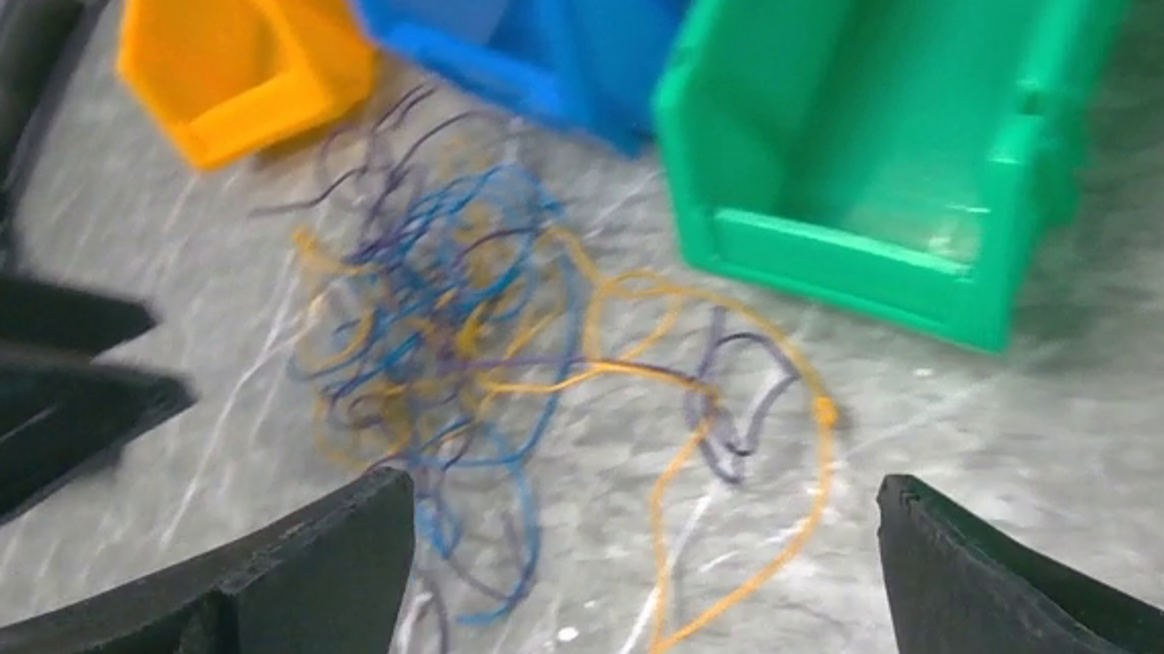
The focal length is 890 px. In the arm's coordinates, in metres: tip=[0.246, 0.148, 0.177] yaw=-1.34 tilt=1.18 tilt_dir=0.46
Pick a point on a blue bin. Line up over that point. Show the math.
Blue bin: at (561, 35)
Going straight down, the gripper lands at: (918, 545)
Gap right in the picture ≈ -0.087 m
Gap up in the picture ≈ 0.169 m
Picture right, in the arm's axes = (cos(yaw), sin(yaw)) = (cos(-1.34), sin(-1.34)) = (0.229, -0.973)
Picture up, in the arm's axes = (-sin(yaw), cos(yaw)) = (0.973, 0.229)
Move = gap right × picture right + gap up × picture up = -0.087 × (0.229, -0.973) + 0.169 × (0.973, 0.229) = (0.145, 0.123) m
New position = tip + move = (0.246, 0.148) + (0.145, 0.123) = (0.391, 0.271) m
Distance to move = √(0.145² + 0.123²) = 0.190 m
Lined up already (within 0.02 m)? 0.190 ≥ 0.02, so no
